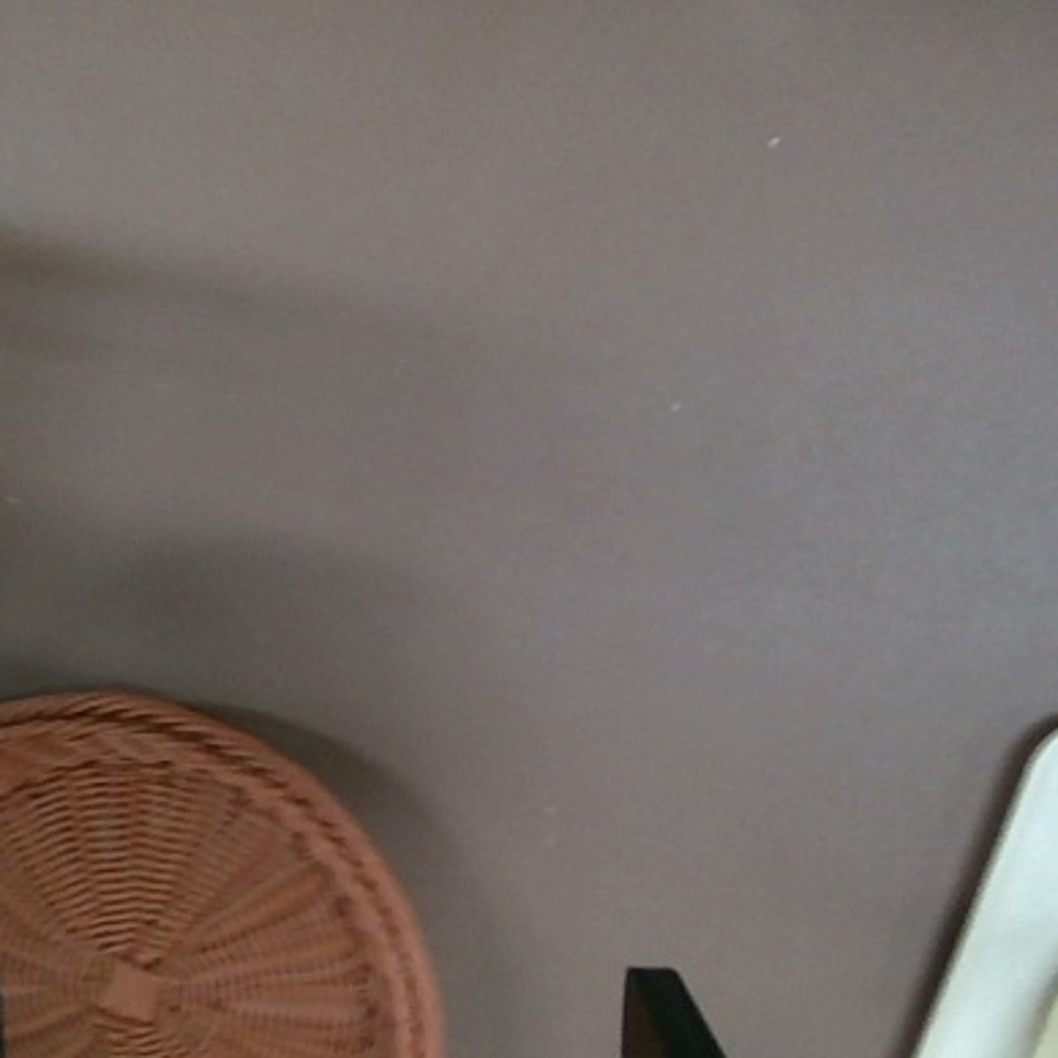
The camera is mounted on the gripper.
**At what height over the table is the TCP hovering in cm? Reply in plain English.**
The tips are 31 centimeters up.

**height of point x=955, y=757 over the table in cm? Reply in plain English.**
It's 0 centimeters up.

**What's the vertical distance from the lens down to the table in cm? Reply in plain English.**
The camera is at 47 centimeters.

